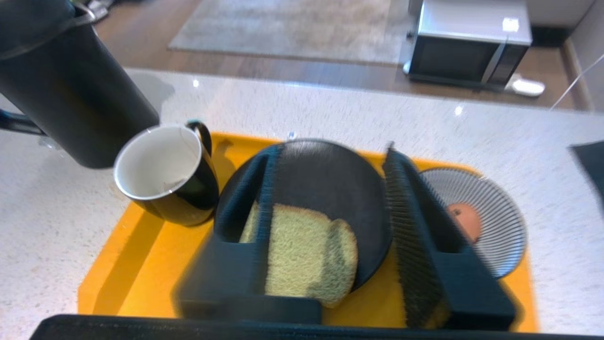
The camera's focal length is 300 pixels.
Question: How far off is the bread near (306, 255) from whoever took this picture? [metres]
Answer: 0.300

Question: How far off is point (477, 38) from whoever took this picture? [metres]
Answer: 1.375

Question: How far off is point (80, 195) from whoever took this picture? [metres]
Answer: 0.407

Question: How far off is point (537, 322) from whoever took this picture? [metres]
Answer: 0.253

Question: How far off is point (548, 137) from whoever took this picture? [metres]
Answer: 0.386

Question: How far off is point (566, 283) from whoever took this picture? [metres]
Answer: 0.295

